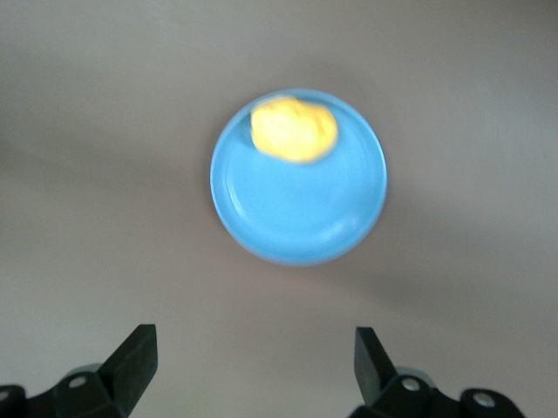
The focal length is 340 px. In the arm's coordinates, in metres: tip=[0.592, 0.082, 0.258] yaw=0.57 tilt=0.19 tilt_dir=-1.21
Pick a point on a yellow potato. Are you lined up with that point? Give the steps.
Yellow potato: at (295, 131)
Where the gripper would land: (278, 198)
Error right in the picture ≈ 0.019 m
Error up in the picture ≈ 0.082 m
Picture right, in the arm's axes = (cos(yaw), sin(yaw)) = (cos(0.57), sin(0.57)) = (0.842, 0.540)
Picture up, in the arm's axes = (-sin(yaw), cos(yaw)) = (-0.540, 0.842)
Move = error right * picture right + error up * picture up = 0.019 * (0.842, 0.540) + 0.082 * (-0.540, 0.842) = (-0.028, 0.079) m
New position = tip + move = (0.592, 0.082) + (-0.028, 0.079) = (0.564, 0.161) m
Distance to move = sqrt((-0.028)^2 + 0.079^2) = 0.084 m
Lined up (within 0.02 m)? 0.084 >= 0.02, so no
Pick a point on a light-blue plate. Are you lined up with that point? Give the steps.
Light-blue plate: at (293, 213)
Where the gripper would land: (278, 198)
Error right in the picture ≈ 0.018 m
Error up in the picture ≈ -0.019 m
Picture right, in the arm's axes = (cos(yaw), sin(yaw)) = (cos(0.57), sin(0.57)) = (0.842, 0.540)
Picture up, in the arm's axes = (-sin(yaw), cos(yaw)) = (-0.540, 0.842)
Move = error right * picture right + error up * picture up = 0.018 * (0.842, 0.540) + (-0.019) * (-0.540, 0.842) = (0.025, -0.006) m
New position = tip + move = (0.592, 0.082) + (0.025, -0.006) = (0.617, 0.076) m
Distance to move = sqrt(0.025^2 + (-0.006)^2) = 0.026 m
Lined up (within 0.02 m)? 0.026 >= 0.02, so no
